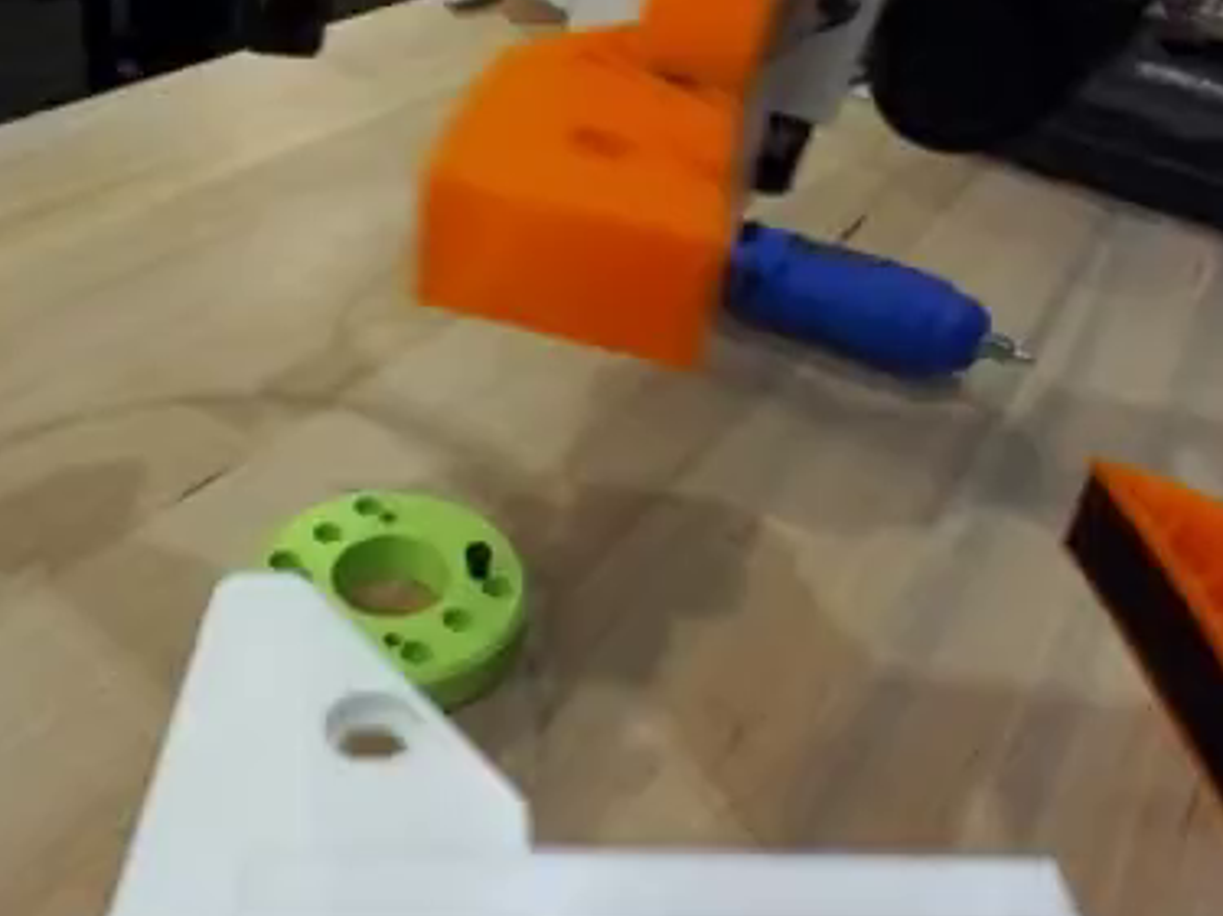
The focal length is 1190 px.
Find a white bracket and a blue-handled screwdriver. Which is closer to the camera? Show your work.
White bracket: pixel (347, 783), depth ≈ 8.0 cm
Blue-handled screwdriver: pixel (856, 304), depth ≈ 51.4 cm
Depths: 8.0 < 51.4
Answer: white bracket
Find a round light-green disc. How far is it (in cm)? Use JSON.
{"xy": [399, 588], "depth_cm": 37.3}
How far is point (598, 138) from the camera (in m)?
0.165
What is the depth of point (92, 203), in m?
0.569
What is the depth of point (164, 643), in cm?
35.7
